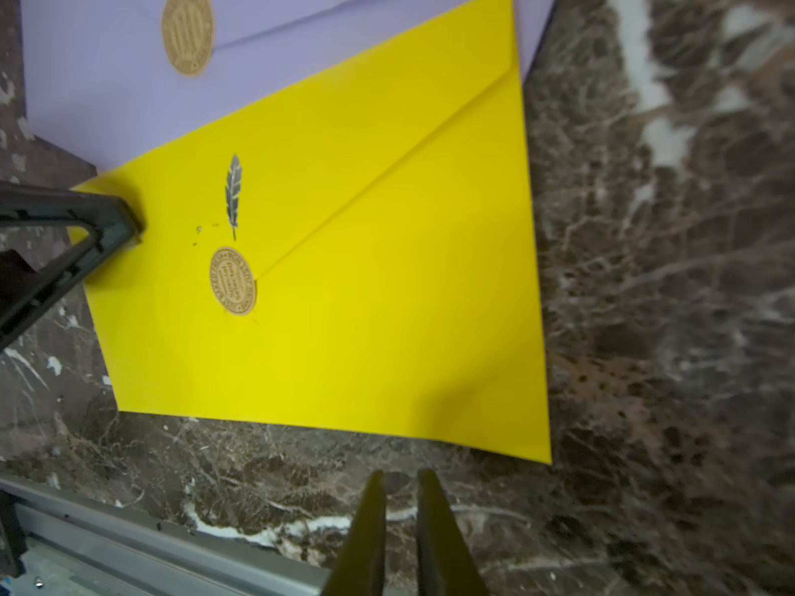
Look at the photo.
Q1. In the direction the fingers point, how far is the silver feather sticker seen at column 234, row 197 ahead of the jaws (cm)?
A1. about 6.1 cm

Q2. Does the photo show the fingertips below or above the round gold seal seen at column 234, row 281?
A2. below

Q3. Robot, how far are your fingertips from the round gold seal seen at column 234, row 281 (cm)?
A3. about 9.3 cm

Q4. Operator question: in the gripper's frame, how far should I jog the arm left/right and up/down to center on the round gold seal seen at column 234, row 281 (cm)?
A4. left: 6.5 cm, then up: 3.5 cm

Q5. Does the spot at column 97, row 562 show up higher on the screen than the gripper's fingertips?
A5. no

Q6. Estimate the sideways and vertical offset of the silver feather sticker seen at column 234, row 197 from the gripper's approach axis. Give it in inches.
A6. left: 2.4 in, then up: 2.5 in

